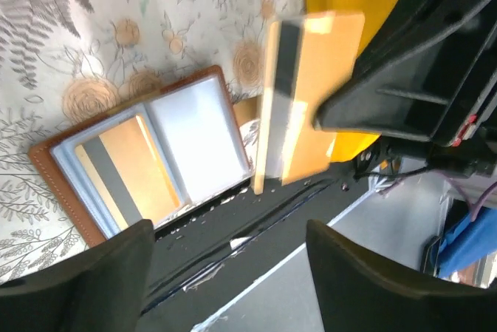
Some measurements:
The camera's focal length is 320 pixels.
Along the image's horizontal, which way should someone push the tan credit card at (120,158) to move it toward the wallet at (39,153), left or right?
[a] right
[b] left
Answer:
[b]
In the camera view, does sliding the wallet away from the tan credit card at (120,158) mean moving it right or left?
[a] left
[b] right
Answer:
[a]
